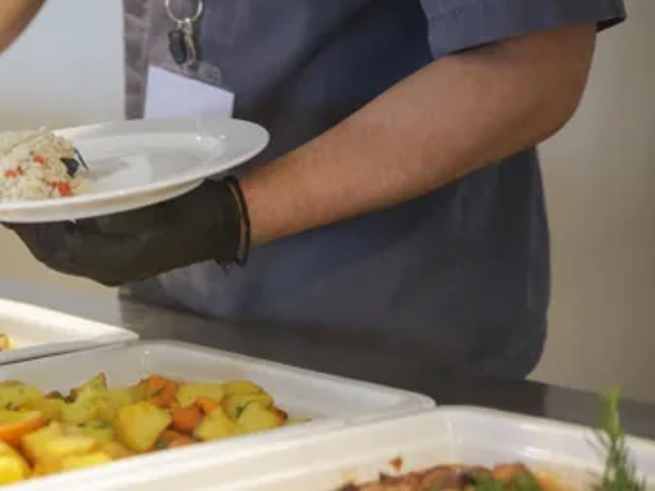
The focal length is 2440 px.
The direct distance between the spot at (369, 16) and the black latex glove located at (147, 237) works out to 34 cm.
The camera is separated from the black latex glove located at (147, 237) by 177 cm.
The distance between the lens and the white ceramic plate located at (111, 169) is 179 cm.
